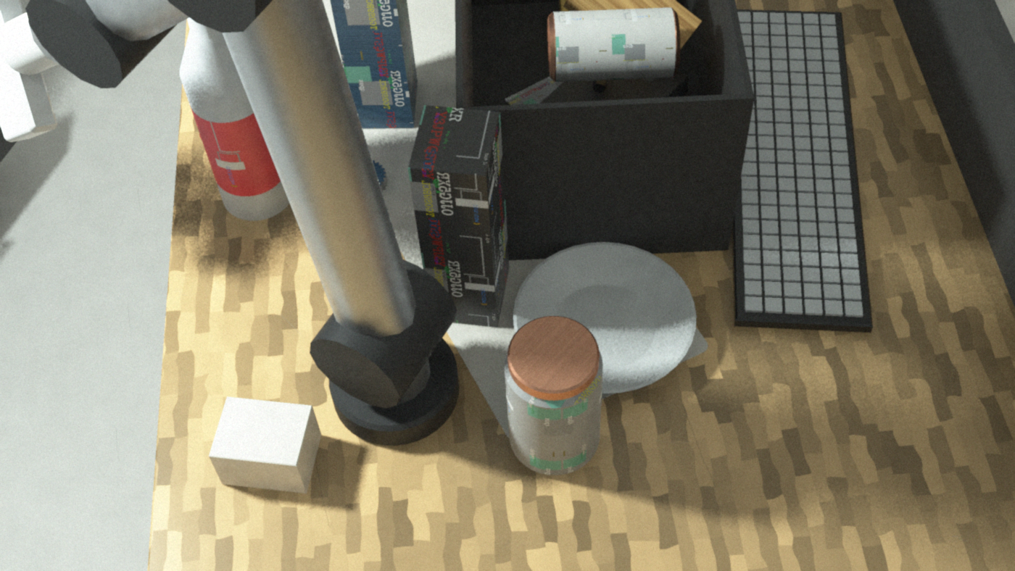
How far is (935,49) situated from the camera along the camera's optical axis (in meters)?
1.385

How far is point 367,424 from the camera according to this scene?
3.807 ft

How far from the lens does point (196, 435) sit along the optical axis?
1198 mm

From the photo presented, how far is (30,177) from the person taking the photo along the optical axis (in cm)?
242.5

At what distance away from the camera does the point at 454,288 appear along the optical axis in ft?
3.969

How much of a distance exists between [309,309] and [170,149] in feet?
4.231

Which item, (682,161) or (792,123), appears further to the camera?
(792,123)

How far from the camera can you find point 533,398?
1.058 m

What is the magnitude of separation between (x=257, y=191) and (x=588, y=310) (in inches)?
14.08

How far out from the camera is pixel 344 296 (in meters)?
1.041

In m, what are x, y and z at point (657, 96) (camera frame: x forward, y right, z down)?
(1.325, 0.155, -0.195)

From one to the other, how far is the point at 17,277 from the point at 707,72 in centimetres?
145.3

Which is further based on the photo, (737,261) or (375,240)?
(737,261)

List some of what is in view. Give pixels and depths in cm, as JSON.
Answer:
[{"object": "jar", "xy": [554, 394], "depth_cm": 104.4}, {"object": "box", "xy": [266, 445], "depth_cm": 112.8}]

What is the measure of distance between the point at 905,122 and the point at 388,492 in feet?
2.259

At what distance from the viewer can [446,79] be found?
1.453 m

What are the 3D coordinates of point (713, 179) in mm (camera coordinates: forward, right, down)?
(1208, 193, -100)
